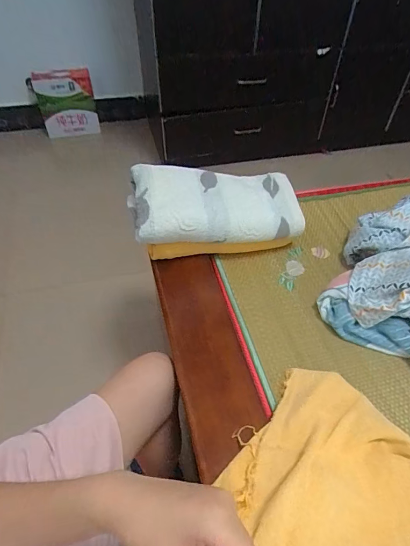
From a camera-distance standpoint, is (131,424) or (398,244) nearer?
(131,424)

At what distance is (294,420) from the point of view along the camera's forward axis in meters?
0.514

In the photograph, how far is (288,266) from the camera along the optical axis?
80.0 centimetres

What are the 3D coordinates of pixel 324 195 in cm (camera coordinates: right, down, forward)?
(31.8, -20.1, 97.2)

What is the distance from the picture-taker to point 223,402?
1.773ft

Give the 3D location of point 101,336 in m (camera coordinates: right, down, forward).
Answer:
(-0.406, 0.257, 1.435)

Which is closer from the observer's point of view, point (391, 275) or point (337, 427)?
point (337, 427)

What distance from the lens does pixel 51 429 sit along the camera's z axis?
0.478 metres

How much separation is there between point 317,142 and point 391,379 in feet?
5.299

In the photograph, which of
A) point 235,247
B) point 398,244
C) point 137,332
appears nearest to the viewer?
point 398,244

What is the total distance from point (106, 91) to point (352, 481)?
199.7 cm

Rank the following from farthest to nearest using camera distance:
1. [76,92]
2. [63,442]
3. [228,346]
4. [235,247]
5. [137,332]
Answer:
1. [76,92]
2. [137,332]
3. [235,247]
4. [228,346]
5. [63,442]

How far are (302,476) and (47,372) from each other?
1258mm

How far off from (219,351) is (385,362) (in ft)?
1.012

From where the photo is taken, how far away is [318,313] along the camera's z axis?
0.715 metres

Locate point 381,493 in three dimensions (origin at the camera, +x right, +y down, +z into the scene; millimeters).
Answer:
(239, 298, 460)

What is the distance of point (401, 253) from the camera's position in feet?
2.182

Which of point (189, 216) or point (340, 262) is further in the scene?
point (340, 262)

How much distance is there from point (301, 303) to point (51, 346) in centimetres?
108.8

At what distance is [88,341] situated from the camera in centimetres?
143.7

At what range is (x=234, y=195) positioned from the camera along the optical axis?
752mm

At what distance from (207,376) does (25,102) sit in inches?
71.42

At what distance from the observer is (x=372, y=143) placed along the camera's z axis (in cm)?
205.0
